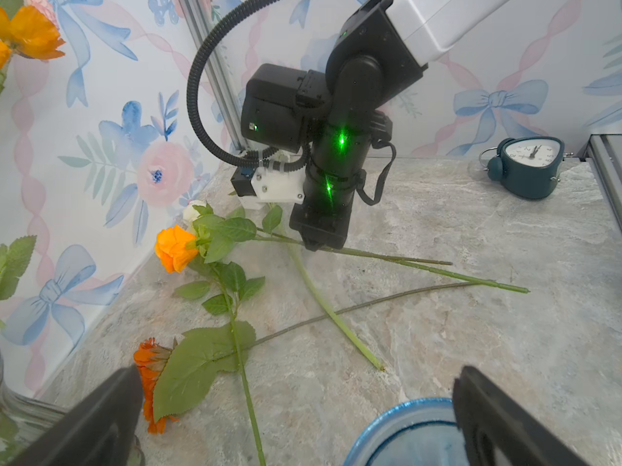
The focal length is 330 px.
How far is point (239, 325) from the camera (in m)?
0.447
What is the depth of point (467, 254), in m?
0.450
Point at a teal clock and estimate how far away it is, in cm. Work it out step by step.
Position in the image: (525, 164)
Edges: (525, 138), (525, 197)
Size in the image = 197 - 138 = 59 px
Physical size ≈ 9.0 cm
Depth = focal length × physical size / size in the image = 330 × 9.0 / 59 = 50.3 cm
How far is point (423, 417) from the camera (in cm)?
14.7
